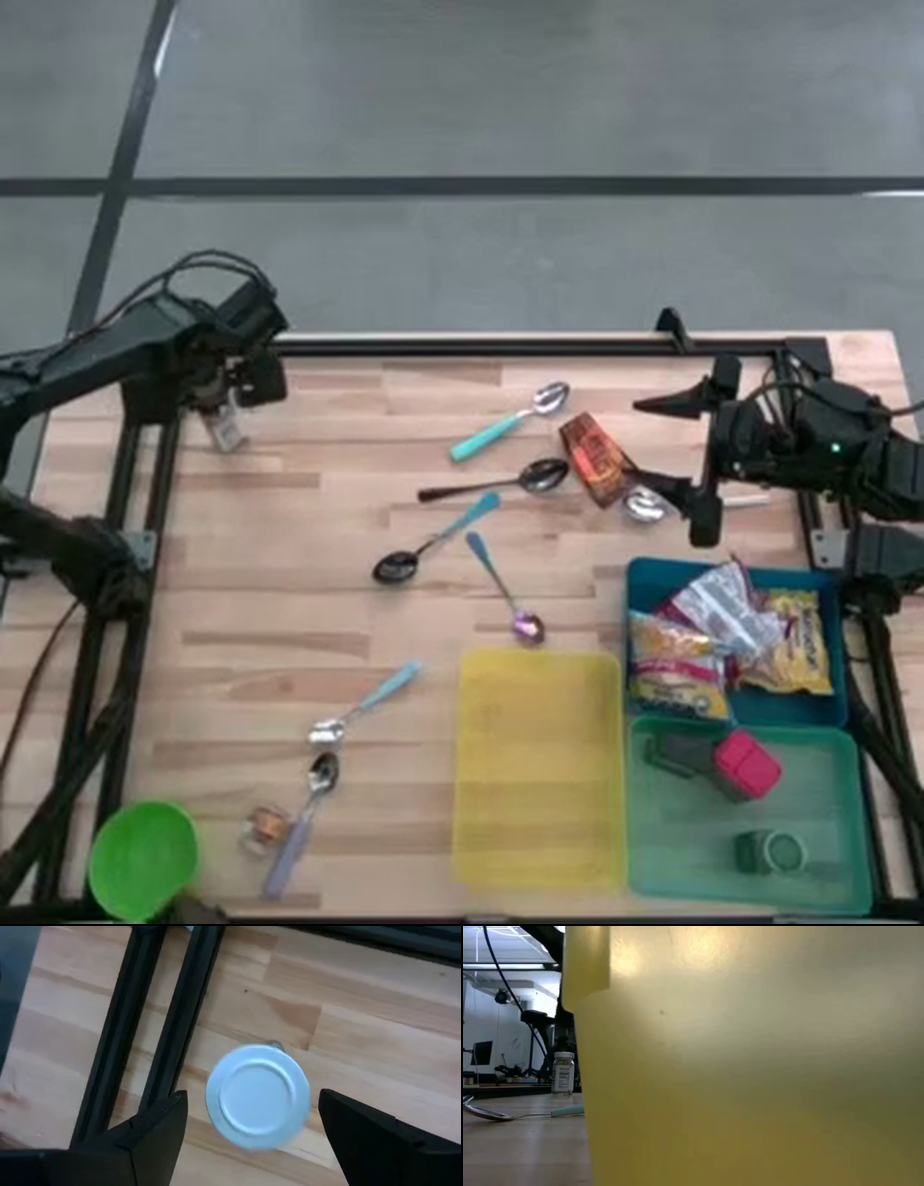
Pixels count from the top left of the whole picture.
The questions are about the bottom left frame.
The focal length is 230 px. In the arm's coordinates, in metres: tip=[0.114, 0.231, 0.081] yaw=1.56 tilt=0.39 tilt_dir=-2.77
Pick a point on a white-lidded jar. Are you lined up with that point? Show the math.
White-lidded jar: pixel (257, 1097)
Where the gripper would land: (254, 1099)
Error right in the picture ~ 0.003 m
Error up in the picture ~ 0.002 m
Picture right, in the arm's axes = (cos(yaw), sin(yaw)) = (cos(1.56), sin(1.56)) = (0.011, 1.000)
Picture up, in the arm's axes = (-sin(yaw), cos(yaw)) = (-1.000, 0.011)
Move = error right * picture right + error up * picture up = 0.003 * (0.011, 1.000) + 0.002 * (-1.000, 0.011) = (-0.002, 0.003) m
Target = tip + move = (0.114, 0.231) + (-0.002, 0.003) = (0.112, 0.234) m
Length of the move = sqrt((-0.002)**2 + 0.003**2) = 0.004 m
Lined up (within 0.02 m)? 0.004 < 0.02, so yes
